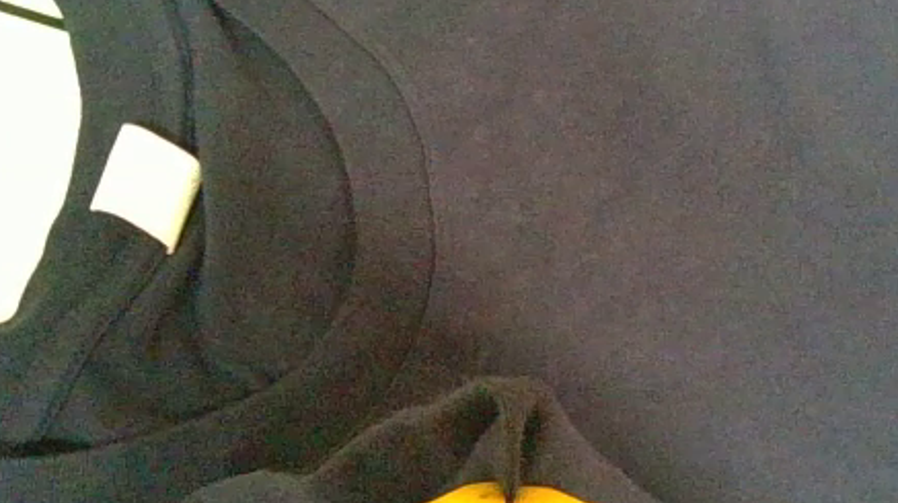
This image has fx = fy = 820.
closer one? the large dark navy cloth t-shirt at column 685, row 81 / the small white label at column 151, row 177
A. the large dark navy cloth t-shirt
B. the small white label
B

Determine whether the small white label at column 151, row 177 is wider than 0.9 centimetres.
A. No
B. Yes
B

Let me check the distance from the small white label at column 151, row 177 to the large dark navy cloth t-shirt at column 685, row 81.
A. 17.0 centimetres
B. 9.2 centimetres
A

